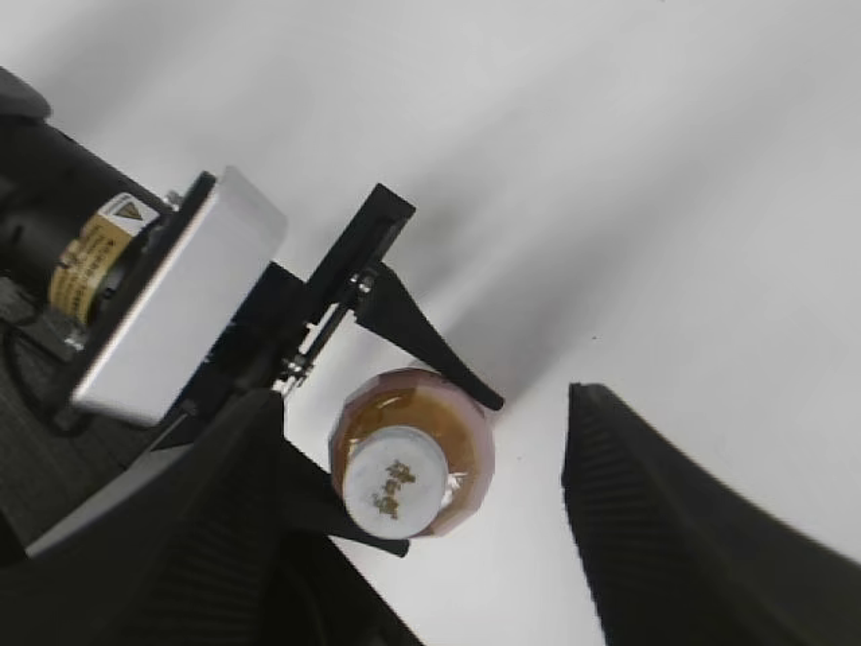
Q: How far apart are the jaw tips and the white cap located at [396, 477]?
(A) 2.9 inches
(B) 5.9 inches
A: A
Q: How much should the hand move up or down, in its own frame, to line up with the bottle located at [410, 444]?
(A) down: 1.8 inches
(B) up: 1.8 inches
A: A
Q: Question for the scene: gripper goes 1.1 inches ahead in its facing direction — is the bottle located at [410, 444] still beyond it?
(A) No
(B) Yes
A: B
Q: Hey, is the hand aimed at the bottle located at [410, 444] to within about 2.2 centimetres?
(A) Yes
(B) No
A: B
